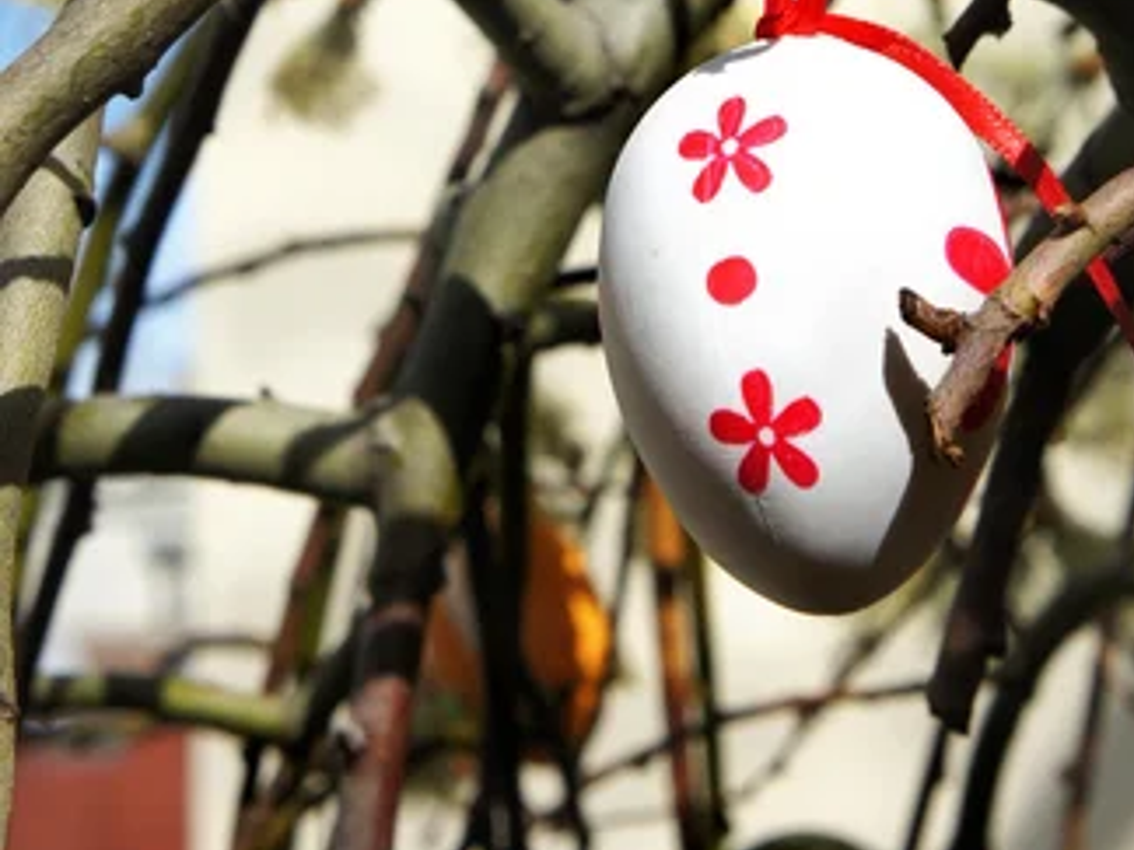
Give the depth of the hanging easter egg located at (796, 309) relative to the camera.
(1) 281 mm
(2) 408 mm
(2) 408 mm

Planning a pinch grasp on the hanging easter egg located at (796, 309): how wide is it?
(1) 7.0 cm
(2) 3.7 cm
(2) 3.7 cm

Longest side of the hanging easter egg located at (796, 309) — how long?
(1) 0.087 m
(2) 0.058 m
(2) 0.058 m

